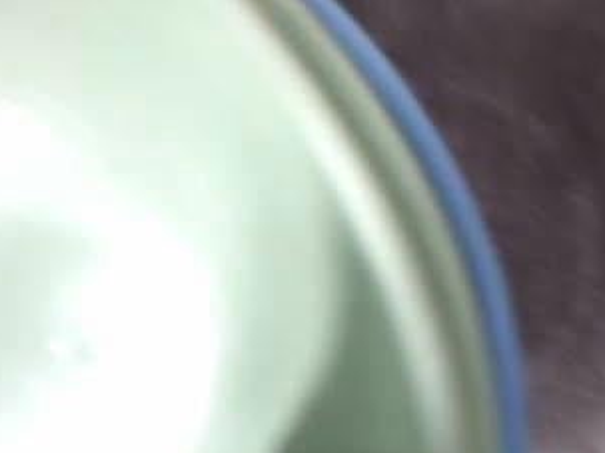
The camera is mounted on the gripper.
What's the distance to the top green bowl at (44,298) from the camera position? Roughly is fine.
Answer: about 15 cm
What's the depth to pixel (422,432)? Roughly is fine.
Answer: about 9 cm
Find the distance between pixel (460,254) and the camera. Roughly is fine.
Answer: about 9 cm
